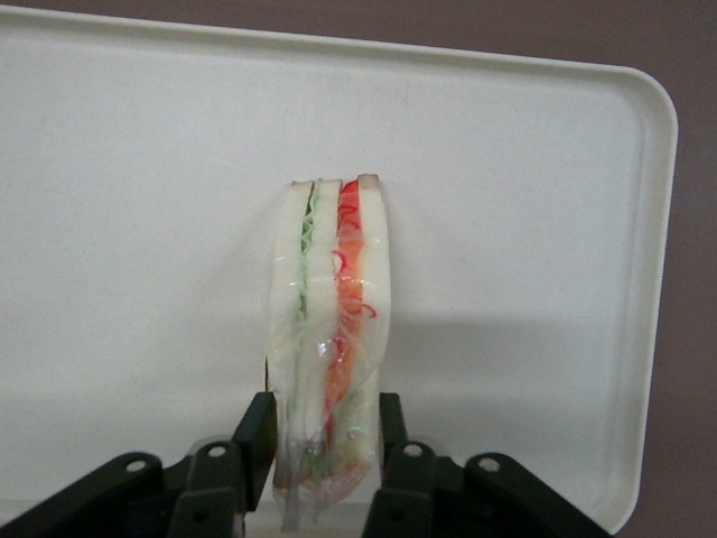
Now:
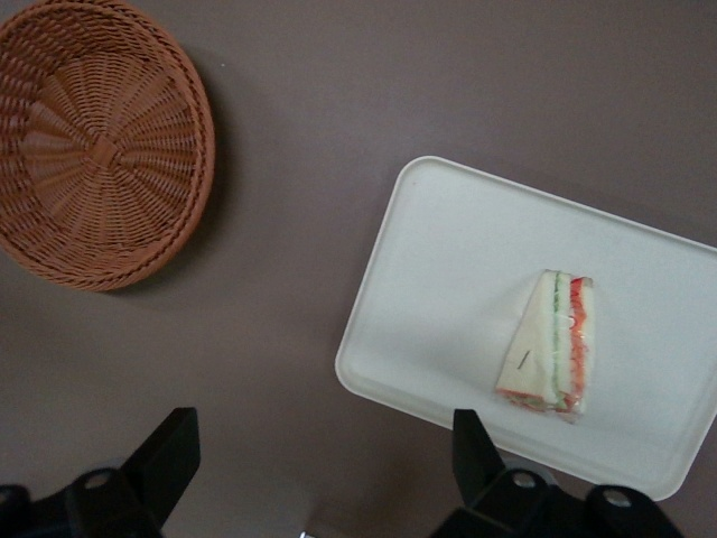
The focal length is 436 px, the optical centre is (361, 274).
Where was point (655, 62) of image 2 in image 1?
out of view
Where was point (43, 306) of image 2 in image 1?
out of view
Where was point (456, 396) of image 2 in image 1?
hidden
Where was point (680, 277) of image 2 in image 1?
[527, 133]
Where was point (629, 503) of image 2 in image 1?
on the gripper
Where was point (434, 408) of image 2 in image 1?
hidden
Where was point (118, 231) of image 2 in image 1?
out of view
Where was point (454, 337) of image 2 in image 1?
[166, 364]
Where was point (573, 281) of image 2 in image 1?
[343, 190]
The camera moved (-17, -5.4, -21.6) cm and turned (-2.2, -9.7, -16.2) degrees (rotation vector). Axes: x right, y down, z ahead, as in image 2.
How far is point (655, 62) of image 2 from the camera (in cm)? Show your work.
Same point in image 1: out of view, so can't triangulate
Depth by eye ≈ 41.0 cm
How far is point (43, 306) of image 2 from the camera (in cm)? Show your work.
Same point in image 1: out of view, so can't triangulate
Depth by eye ≈ 52.6 cm
